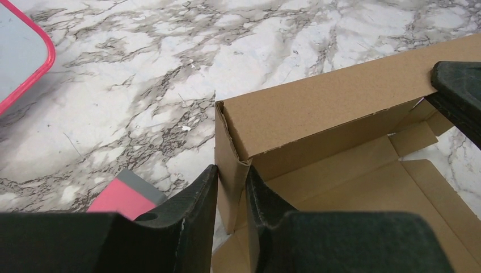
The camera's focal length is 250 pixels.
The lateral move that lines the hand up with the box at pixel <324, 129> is 4cm right.
